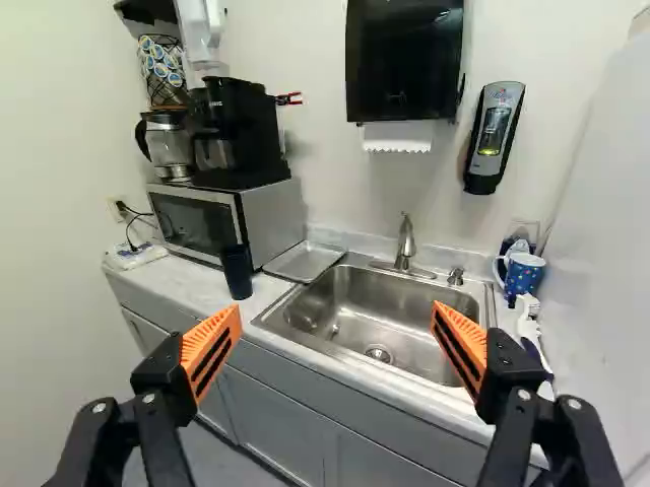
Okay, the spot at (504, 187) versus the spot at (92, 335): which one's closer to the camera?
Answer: Pretty sure it's the spot at (504, 187).
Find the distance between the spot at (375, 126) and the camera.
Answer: The spot at (375, 126) sits about 28.4 in away.
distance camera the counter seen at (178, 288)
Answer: 33.9 in.
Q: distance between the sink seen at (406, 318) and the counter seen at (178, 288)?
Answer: About 33.4 in.
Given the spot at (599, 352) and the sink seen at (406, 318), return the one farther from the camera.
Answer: The sink seen at (406, 318) is further.
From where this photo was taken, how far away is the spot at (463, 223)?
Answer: It's 35.0 in away.
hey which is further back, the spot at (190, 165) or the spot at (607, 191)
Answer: the spot at (190, 165)
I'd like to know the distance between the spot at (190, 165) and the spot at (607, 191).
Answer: 48.4 in or so.
